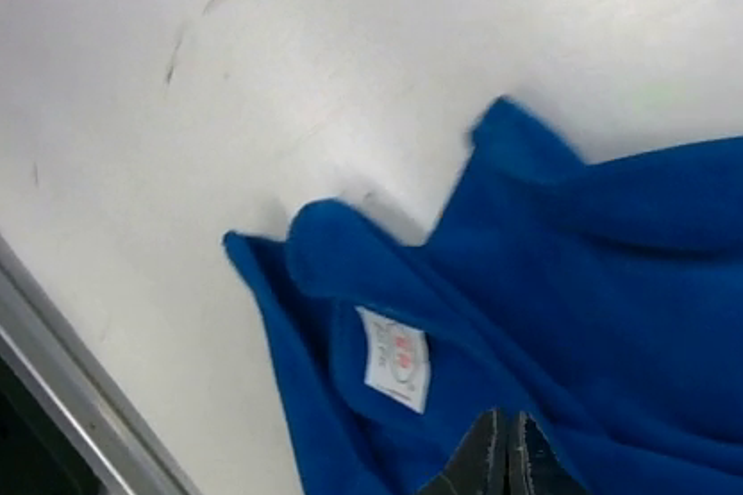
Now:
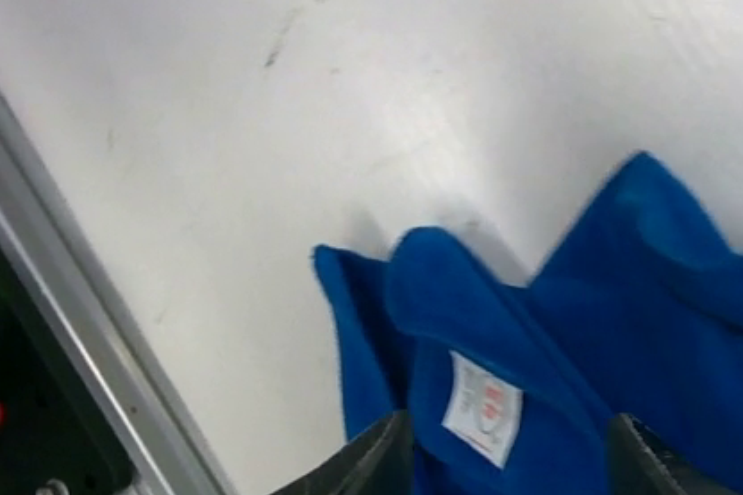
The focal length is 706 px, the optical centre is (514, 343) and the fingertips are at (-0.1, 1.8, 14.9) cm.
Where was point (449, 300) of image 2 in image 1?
[349, 262]
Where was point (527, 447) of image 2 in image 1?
[441, 388]
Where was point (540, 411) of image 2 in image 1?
[445, 350]
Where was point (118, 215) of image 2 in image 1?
[53, 244]
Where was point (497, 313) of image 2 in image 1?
[394, 267]
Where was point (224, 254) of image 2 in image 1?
[152, 262]
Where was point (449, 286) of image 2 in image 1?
[347, 250]
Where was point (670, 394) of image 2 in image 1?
[564, 318]
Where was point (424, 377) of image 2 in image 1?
[342, 341]
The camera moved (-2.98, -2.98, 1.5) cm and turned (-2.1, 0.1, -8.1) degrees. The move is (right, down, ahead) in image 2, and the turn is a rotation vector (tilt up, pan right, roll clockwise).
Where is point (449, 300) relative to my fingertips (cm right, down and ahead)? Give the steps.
Same point in image 1: (349, 262)
Lens distortion: small
With the camera's turn undone = (349, 262) rotated by (2.1, -0.1, 8.1) degrees = (362, 213)
Disparity in x = 362 − 449 = -87 px
Pixels from centre = 362 − 514 = -152 px
Depth = (focal length × move right − pixels from centre × move ahead) ÷ disparity = (706 × (-2.98) − (-152) × 1.5) ÷ (-87) = (-2103.88 − (-228)) ÷ (-87) = -1875.88 ÷ (-87) = 21.6 cm
Right of the camera = (x − centre x) × depth ÷ focal length = (449 − 514) × 21.6 ÷ 706 = -2.0 cm
Down from the camera = (y − centre y) × depth ÷ focal length = (300 − 343) × 21.6 ÷ 706 = -1.3 cm
From the fingertips = (right, down, depth) − fingertips = (-2.0, -1.3, 21.6) − (-0.1, 1.8, 14.9) = (-1.9, -3.1, 6.7) cm
Would the fingertips close on that exact spot? no
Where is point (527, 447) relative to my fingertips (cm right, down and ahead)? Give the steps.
Same point in image 1: (441, 388)
Lens distortion: small
With the camera's turn undone = (441, 388) rotated by (2.1, -0.1, 8.1) degrees = (436, 351)
Disparity in y = 351 − 447 = -96 px
Pixels from centre = 351 − 343 = 8 px
Depth = (focal length × move down − pixels from centre × move ahead) ÷ disparity = (706 × (-2.98) − 8 × 1.5) ÷ (-96) = (-2103.88 − 12) ÷ (-96) = -2115.88 ÷ (-96) = 22.0 cm
Right of the camera = (x − centre x) × depth ÷ focal length = (527 − 514) × 22.0 ÷ 706 = 0.4 cm
Down from the camera = (y − centre y) × depth ÷ focal length = (447 − 343) × 22.0 ÷ 706 = 3.2 cm
From the fingertips = (right, down, depth) − fingertips = (0.4, 3.2, 22.0) − (-0.1, 1.8, 14.9) = (0.5, 1.4, 7.1) cm
Would the fingertips close on that exact spot? no
